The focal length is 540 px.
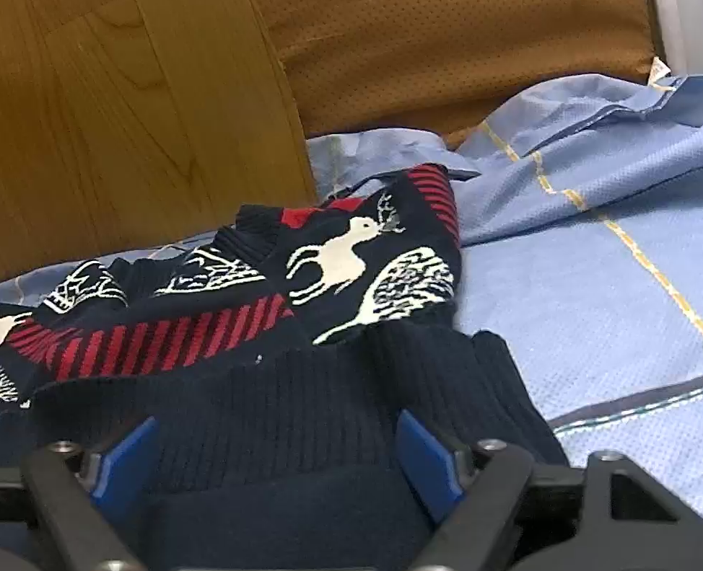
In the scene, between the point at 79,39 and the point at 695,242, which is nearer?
the point at 695,242

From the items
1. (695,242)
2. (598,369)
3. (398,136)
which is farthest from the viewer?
(398,136)

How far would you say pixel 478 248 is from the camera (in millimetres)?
225

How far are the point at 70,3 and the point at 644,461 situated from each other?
39.5 centimetres

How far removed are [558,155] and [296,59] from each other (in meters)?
0.17

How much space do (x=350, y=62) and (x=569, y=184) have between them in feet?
0.53

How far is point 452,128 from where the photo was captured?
327 mm

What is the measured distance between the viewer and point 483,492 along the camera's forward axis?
77 millimetres

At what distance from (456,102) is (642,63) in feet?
0.48

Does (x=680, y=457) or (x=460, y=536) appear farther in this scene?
(x=680, y=457)

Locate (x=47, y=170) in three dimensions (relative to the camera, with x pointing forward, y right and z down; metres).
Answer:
(0.337, -0.218, -0.088)

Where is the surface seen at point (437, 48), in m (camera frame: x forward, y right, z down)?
(0.311, 0.056, -0.149)

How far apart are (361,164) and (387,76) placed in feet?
0.22

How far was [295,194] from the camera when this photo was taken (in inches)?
13.30

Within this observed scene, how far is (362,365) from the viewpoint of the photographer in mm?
131

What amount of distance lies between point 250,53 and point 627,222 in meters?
0.24

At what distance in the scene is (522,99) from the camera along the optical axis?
28.6 centimetres

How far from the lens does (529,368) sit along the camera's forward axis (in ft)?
0.50

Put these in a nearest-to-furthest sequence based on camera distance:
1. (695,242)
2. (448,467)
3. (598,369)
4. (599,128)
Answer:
(448,467)
(598,369)
(695,242)
(599,128)

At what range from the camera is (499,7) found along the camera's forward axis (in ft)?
0.99

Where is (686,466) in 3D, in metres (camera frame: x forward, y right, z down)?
(0.105, 0.082, 0.041)

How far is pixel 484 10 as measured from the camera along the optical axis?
301mm

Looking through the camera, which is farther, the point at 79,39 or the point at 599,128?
the point at 79,39
